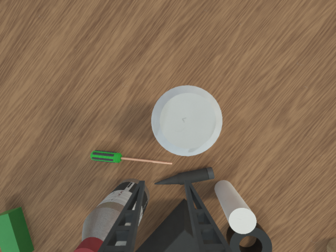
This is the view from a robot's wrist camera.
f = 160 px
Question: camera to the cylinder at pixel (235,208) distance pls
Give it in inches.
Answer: I'd estimate 6.8 inches.

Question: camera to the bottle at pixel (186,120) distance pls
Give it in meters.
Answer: Around 0.086 meters.

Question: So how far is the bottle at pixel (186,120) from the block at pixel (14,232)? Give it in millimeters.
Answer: Around 367 millimeters, point to point.

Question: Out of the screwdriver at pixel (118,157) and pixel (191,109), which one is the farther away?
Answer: The screwdriver at pixel (118,157).

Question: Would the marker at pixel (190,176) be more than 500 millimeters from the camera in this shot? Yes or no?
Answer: No

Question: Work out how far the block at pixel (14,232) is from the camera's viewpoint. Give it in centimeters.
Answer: That's 26.6 centimeters.

